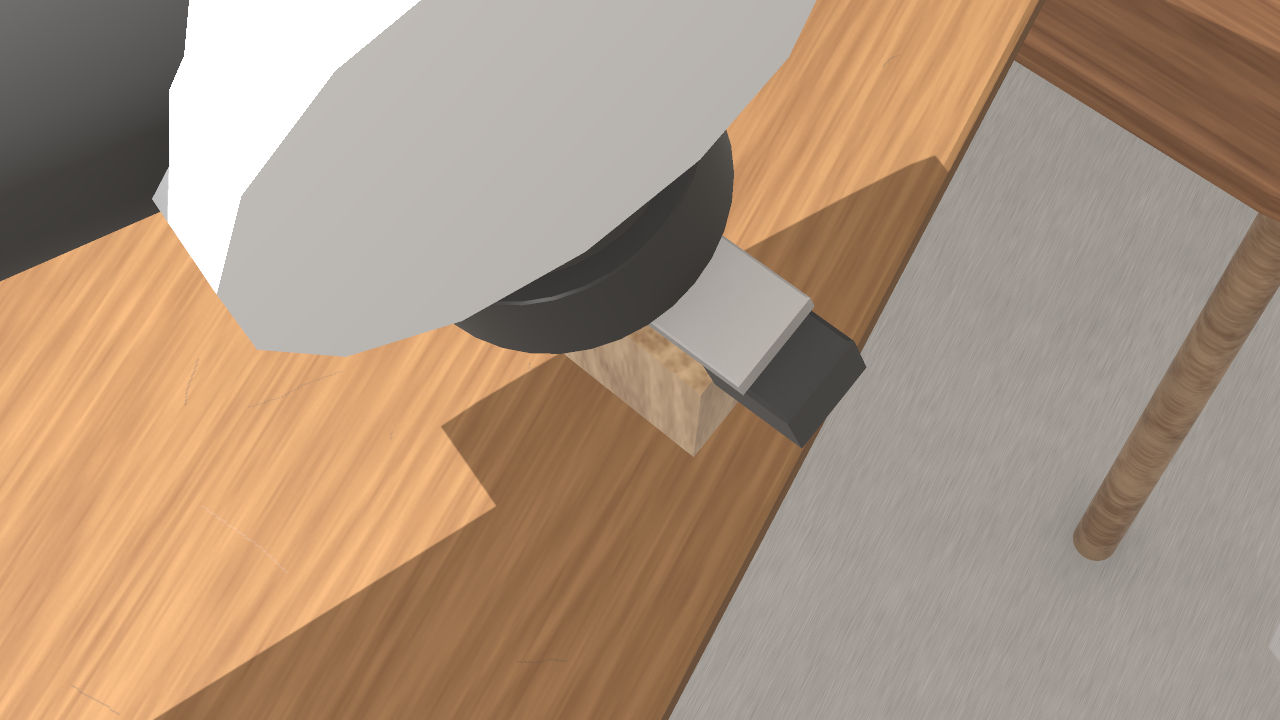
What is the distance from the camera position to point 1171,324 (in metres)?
1.837

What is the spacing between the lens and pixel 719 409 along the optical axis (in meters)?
0.626

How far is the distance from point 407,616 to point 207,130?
0.378 m

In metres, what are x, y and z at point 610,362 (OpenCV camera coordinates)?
(-0.006, 0.001, 0.612)

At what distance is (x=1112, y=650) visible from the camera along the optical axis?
5.683 ft

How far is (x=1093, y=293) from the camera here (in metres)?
1.842

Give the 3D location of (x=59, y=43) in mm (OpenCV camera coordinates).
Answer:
(-72, -39, 349)

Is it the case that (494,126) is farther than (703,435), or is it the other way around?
(703,435)

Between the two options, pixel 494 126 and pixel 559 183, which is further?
pixel 559 183

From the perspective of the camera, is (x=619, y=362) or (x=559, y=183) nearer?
(x=559, y=183)

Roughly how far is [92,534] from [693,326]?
0.847ft

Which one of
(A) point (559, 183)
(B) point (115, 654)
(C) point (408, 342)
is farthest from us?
(C) point (408, 342)

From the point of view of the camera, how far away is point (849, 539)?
1750 millimetres

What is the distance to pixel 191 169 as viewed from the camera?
0.365 m

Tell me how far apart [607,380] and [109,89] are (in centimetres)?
30.2

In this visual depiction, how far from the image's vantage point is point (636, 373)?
596mm

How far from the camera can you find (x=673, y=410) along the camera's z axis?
1.992ft

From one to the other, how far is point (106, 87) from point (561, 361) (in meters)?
0.410

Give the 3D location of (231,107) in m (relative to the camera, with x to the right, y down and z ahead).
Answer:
(-0.052, -0.032, 0.355)

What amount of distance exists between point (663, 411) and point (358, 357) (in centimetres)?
15.6

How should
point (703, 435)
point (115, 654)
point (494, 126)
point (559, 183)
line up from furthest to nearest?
point (115, 654) > point (703, 435) > point (559, 183) > point (494, 126)

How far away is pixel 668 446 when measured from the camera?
0.751m

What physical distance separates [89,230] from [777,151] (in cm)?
43.4
